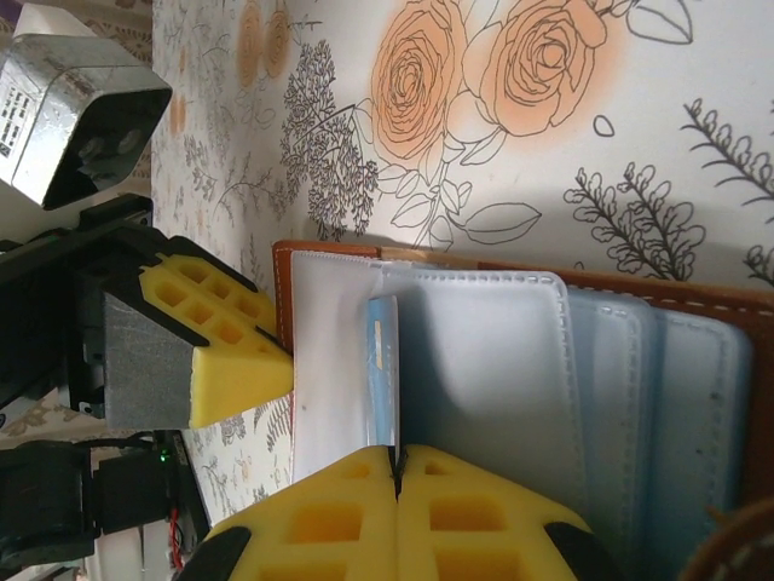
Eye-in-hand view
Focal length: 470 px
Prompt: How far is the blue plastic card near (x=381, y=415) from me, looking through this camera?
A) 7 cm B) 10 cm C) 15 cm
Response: B

